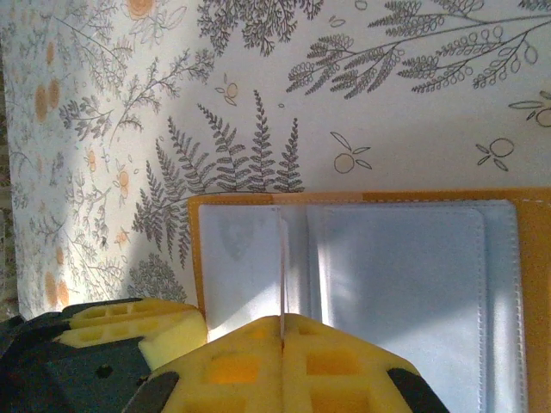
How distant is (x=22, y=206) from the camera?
42.2cm

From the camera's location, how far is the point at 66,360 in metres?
0.130

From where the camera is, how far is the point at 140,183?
0.231 metres

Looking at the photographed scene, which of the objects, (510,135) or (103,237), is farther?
(103,237)

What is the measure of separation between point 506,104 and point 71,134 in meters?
0.332

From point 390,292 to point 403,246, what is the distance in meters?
0.017

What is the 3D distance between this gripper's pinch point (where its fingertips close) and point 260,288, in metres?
0.057

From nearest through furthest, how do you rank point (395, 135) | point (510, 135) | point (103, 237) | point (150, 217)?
1. point (510, 135)
2. point (395, 135)
3. point (150, 217)
4. point (103, 237)

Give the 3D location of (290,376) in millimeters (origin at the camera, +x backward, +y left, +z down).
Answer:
(-62, -2, 31)

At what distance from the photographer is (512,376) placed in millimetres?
92

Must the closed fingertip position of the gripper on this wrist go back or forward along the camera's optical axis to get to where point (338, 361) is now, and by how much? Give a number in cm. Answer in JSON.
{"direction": "back", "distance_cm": 2.2}

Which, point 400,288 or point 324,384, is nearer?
point 324,384

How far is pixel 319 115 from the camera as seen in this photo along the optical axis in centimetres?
13.7

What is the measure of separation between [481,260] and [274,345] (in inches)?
2.52

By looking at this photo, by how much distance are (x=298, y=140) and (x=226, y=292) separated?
0.263 ft

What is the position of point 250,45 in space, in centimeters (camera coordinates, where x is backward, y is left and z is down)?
(-15.8, 1.3, -7.6)

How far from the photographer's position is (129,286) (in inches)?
9.93

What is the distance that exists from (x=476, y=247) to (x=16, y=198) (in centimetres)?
52.7

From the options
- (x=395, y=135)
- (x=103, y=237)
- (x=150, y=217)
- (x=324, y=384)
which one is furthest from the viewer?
(x=103, y=237)

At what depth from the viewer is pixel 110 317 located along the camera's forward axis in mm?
167

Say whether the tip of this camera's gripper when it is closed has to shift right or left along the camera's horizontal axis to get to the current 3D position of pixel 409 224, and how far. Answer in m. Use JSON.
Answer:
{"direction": "right", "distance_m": 0.040}

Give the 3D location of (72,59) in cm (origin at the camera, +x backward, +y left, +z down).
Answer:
(-29.1, 17.9, -12.8)

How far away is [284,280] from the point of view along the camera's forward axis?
0.140 meters

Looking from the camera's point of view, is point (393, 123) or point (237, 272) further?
point (237, 272)

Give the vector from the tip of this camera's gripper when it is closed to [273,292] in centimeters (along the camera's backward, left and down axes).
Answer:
(-5.1, 0.3, 0.1)

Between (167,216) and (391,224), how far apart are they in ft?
0.487

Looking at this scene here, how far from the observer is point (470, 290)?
3.82 inches
